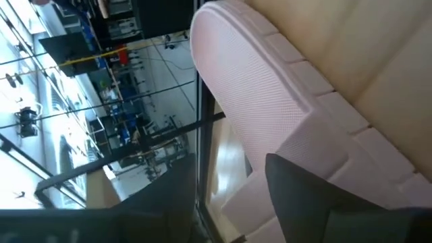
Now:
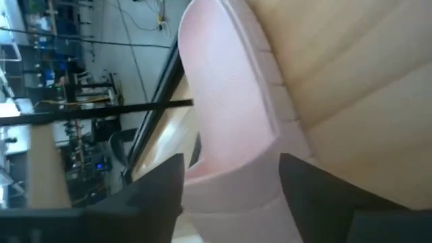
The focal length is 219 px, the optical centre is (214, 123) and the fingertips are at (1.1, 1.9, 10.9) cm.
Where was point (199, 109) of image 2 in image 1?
[229, 114]
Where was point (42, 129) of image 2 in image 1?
[96, 174]
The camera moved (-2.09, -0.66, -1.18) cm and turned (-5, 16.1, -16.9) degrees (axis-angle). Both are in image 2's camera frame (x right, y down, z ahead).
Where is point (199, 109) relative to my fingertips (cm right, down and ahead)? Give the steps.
In image 1: (229, 114)
Lens distortion: small
With the camera's turn undone = (229, 114) rotated by (5, -16.1, 16.9) degrees = (172, 90)
Disparity in x = 172 - 199 = -27 px
Pixels from centre = 172 - 214 = -42 px
Depth = (focal length · move right - pixels from centre · move ahead) / disparity = (219 · (-2.09) - (-42) · (-1.18)) / (-27) = (-457.71 - 49.56) / (-27) = -507.27 / (-27) = 18.8 cm
Right of the camera = (x - centre x) · depth / focal length = (199 - 214) · 18.8 / 219 = -1.3 cm
Down from the camera = (y - centre y) · depth / focal length = (109 - 123) · 18.8 / 219 = -1.2 cm
From the fingertips = (right, down, depth) - fingertips = (-1.3, -1.2, 18.8) - (1.1, 1.9, 10.9) = (-2.4, -3.1, 7.9) cm
If I closed now, would that point be between the fingertips? no
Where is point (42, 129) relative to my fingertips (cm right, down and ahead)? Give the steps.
In image 1: (96, 174)
Lens distortion: small
With the camera's turn undone = (96, 174) rotated by (5, -16.1, 16.9) degrees = (-8, 109)
Disparity in x = -8 - 42 = -50 px
Pixels from centre = -8 - 214 = -222 px
Depth = (focal length · move right - pixels from centre · move ahead) / disparity = (219 · (-2.09) - (-222) · (-1.18)) / (-50) = (-457.71 - 261.96) / (-50) = -719.67 / (-50) = 14.4 cm
Right of the camera = (x - centre x) · depth / focal length = (42 - 214) · 14.4 / 219 = -11.3 cm
Down from the camera = (y - centre y) · depth / focal length = (129 - 123) · 14.4 / 219 = 0.4 cm
From the fingertips = (right, down, depth) - fingertips = (-11.3, 0.4, 14.4) - (1.1, 1.9, 10.9) = (-12.4, -1.5, 3.5) cm
If I closed now, would that point be between the fingertips? no
